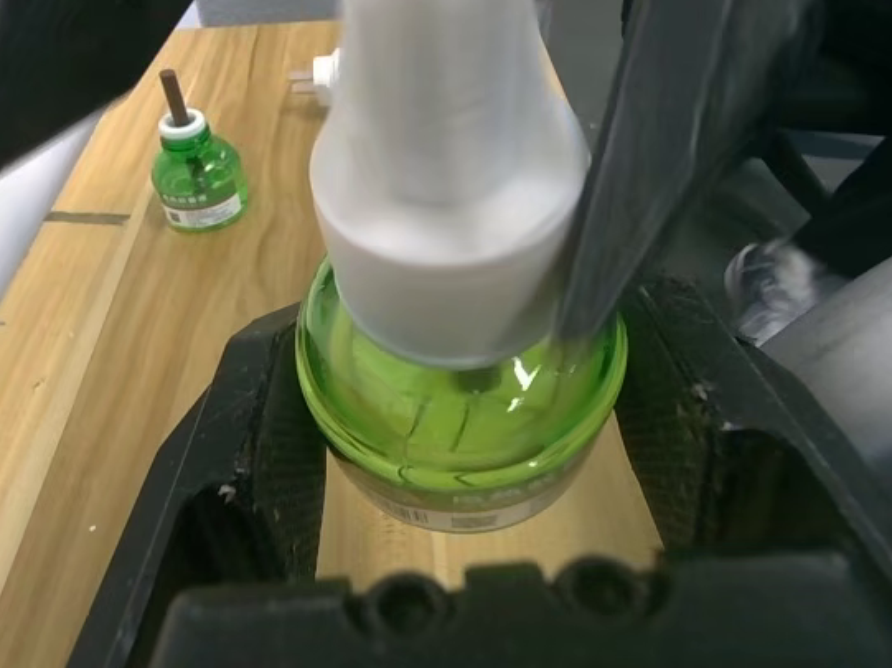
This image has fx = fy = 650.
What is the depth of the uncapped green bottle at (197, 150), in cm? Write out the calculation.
Physical size ≈ 3.7 cm
Opposite edges: (159, 150), (234, 150)
Size in the image = 234 − 159 = 75 px
Depth = focal length × physical size / size in the image = 650 × 3.7 / 75 = 32.1 cm
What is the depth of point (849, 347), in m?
0.284
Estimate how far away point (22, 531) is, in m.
0.233
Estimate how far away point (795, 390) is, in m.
0.067
